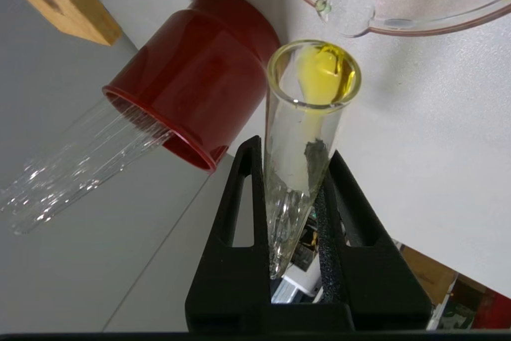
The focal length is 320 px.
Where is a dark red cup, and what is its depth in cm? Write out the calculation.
Location: (193, 76)
Opposite edges: (157, 31), (252, 114)
Span in pixels = √((252 − 157)² + (114 − 31)²) = 126 px
Real span ≈ 7.3 cm
Distance = focal length × real span / span in pixels = 320 × 7.3 / 126 = 18.5 cm
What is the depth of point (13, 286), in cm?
37.1
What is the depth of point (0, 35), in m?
0.276
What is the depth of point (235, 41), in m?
0.182
